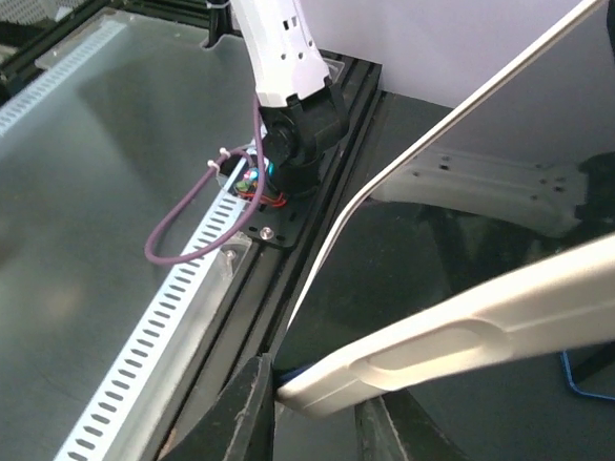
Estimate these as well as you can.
(1) Tell me the distance from the viewpoint to the slotted rail located at column 150, row 340. (Unit: cm) Round it. Don't use digits.
Solution: Forty-two centimetres
(2) Tell me the distance from the viewpoint to the point at column 188, row 200. (Unit: cm) Round it. Don't use digits.
Solution: Fifty-two centimetres
(3) Tell me the distance from the viewpoint to the phone case located at column 466, row 319. (Unit: cm) Round it. Don't use digits.
Solution: Five centimetres
(4) Tell me the distance from the viewpoint to the point at column 83, row 117. (Unit: cm) Round it. Don't use digits.
Solution: Sixty-one centimetres
(5) Tell me the distance from the viewpoint to the point at column 61, row 185. (Unit: cm) Round it. Don't use digits.
Solution: Fifty-three centimetres
(6) Tell me the distance from the viewpoint to the point at column 176, row 5. (Unit: cm) Round it. Don't use digits.
Solution: Eighty centimetres
(7) distance from camera to the point at column 287, row 448 in cm? Round it. Don't use digits.
Solution: Thirty-seven centimetres
